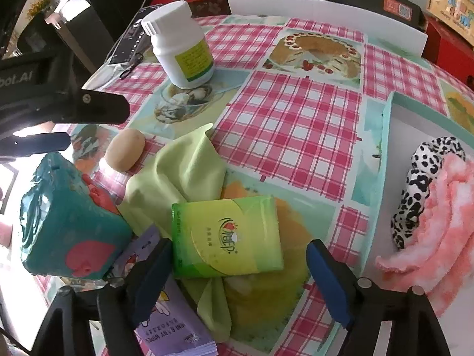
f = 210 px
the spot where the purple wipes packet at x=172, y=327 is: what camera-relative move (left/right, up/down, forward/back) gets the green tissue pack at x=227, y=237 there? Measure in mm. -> left 37, down 63 and back 9
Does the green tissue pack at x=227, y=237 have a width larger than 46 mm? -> yes
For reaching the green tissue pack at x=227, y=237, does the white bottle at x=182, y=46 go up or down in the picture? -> down
